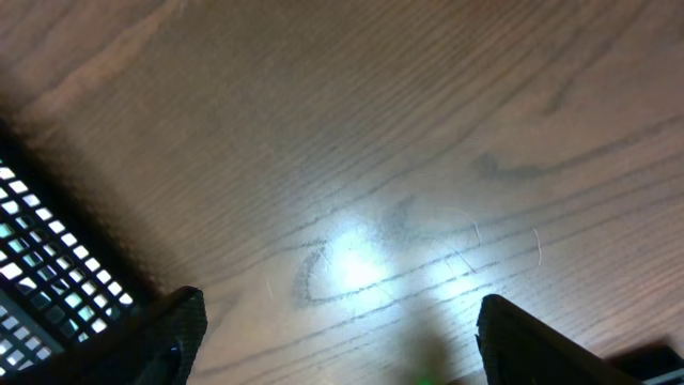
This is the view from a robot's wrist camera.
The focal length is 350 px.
[request] Could you estimate how far pixel (640, 60) is from the camera, in centimetres? No need to be exact. Leave out the unit.
[reply] 20
[request] For this image, determine the depth of pixel (127, 258). Use centimetres. No need to be exact. Leave out the unit.
[reply] 28
[request] Please verify whether the lens is less than 40 cm from pixel (472, 297). (yes/no)
[reply] Yes
[request] Pixel (82, 185) to pixel (640, 60), how far, in centimetres? No need to be exact. Leave out the unit.
[reply] 39
[request] Determine whether pixel (126, 215) or pixel (449, 59) is closer to the camera.
[reply] pixel (449, 59)
[request] Report the depth value at pixel (160, 137). Use centimetres. No need to be exact. Leave out the unit.
[reply] 25
[request] How far is pixel (472, 297) to pixel (449, 59), in centimetres? No need to be exact. Leave out the unit.
[reply] 17
[request] what depth is pixel (82, 185) at
Use centimetres. No need to be exact. Leave out the unit.
[reply] 27
